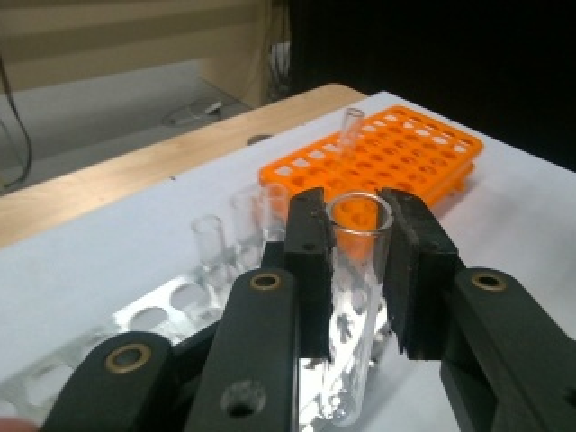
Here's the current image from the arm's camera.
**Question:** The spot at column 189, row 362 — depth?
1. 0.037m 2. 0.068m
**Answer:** 2

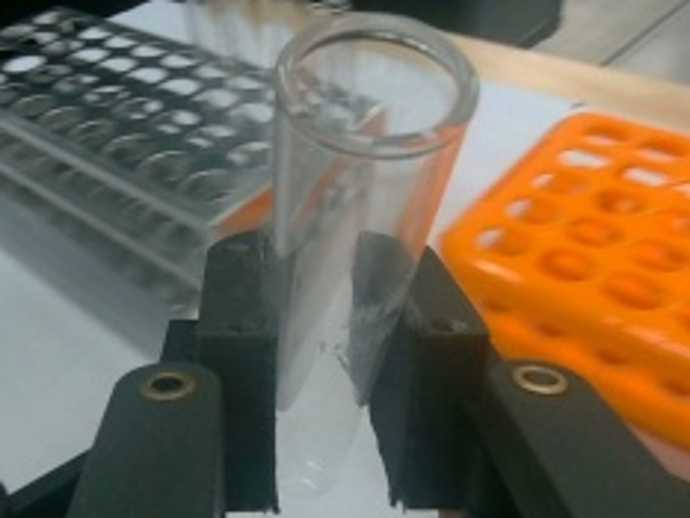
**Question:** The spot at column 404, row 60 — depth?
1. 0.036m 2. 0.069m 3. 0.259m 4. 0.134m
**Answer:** 2

